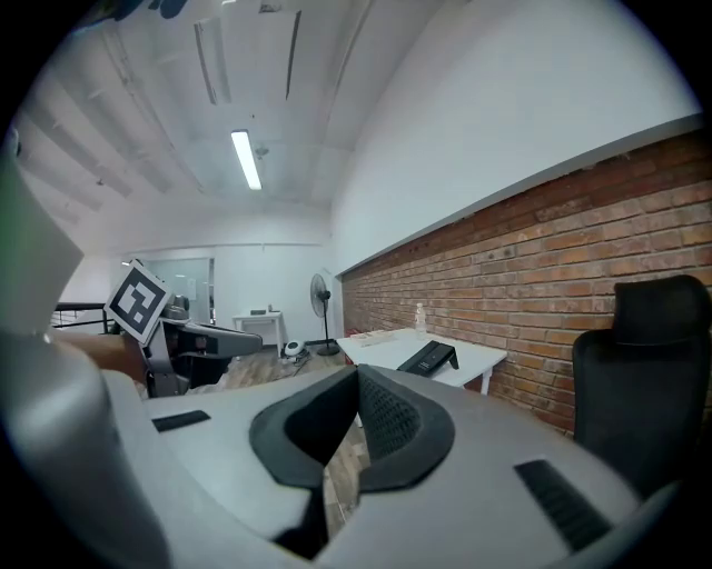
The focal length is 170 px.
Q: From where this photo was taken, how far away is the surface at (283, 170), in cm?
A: around 246.5 cm
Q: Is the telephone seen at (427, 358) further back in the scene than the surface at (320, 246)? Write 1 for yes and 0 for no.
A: 0
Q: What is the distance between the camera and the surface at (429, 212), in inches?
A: around 34.6 in
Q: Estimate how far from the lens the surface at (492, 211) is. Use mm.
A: around 647 mm
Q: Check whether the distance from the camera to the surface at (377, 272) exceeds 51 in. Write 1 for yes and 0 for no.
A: 1
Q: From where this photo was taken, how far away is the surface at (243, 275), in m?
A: around 3.050 m
